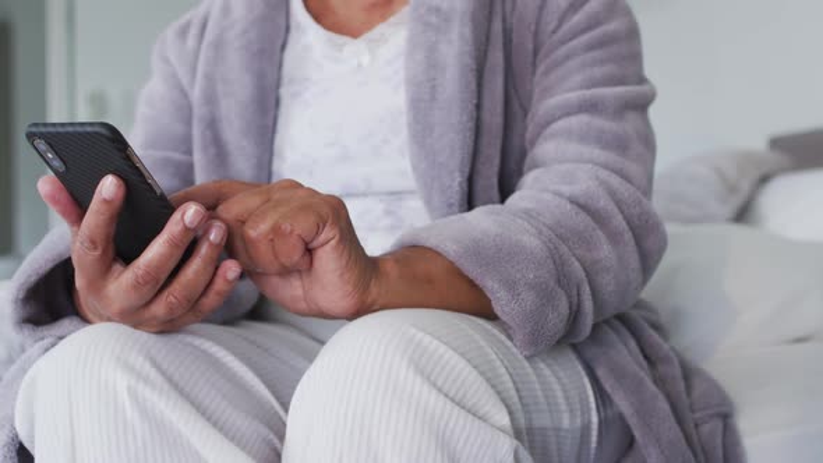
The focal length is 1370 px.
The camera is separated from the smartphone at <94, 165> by 89.2 centimeters.
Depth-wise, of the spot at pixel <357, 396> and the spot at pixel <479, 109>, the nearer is the spot at pixel <357, 396>.
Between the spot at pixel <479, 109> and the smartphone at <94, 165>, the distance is 39.7 centimeters.
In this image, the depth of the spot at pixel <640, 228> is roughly 105.3 centimeters.
